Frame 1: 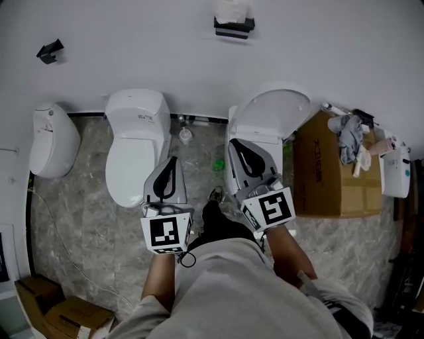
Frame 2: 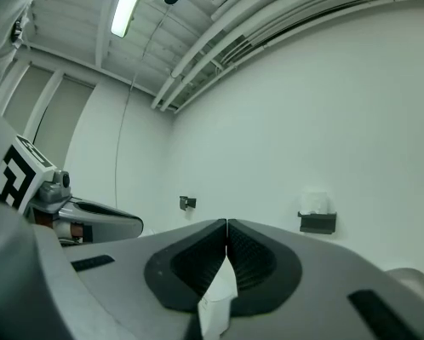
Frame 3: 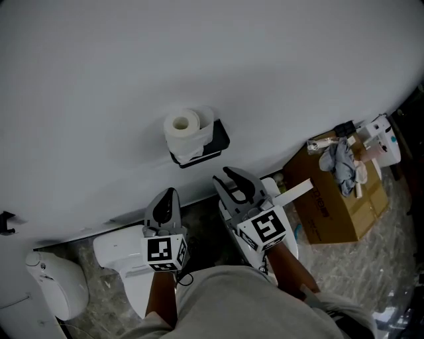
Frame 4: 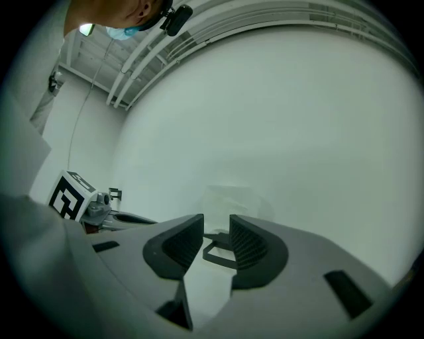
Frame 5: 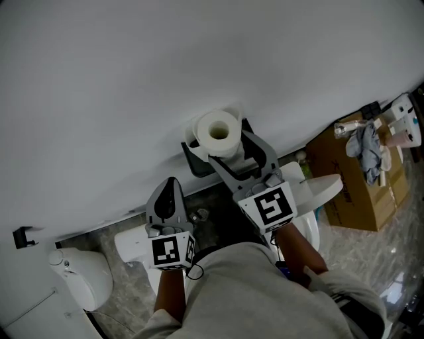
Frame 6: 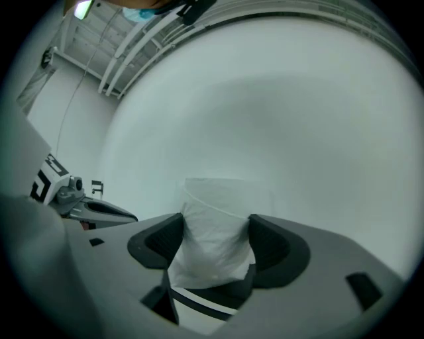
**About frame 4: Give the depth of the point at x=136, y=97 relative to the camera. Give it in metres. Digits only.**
1.227

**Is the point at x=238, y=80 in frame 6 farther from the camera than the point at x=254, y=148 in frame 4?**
No

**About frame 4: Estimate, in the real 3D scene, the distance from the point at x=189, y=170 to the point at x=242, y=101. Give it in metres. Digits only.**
0.336

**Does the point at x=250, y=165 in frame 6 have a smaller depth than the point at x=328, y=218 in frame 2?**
Yes

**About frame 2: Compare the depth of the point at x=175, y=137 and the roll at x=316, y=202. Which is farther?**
point at x=175, y=137

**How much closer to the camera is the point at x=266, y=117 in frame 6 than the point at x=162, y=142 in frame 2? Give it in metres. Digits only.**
2.149

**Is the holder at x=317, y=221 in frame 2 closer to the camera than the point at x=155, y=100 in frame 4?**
Yes

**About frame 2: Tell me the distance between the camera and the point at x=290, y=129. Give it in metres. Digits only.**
0.674

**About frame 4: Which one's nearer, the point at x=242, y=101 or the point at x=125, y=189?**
point at x=242, y=101

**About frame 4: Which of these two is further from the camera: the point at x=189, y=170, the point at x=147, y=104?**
point at x=147, y=104

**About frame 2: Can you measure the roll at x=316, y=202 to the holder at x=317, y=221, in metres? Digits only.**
0.088

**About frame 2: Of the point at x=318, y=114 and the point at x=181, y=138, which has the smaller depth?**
point at x=318, y=114

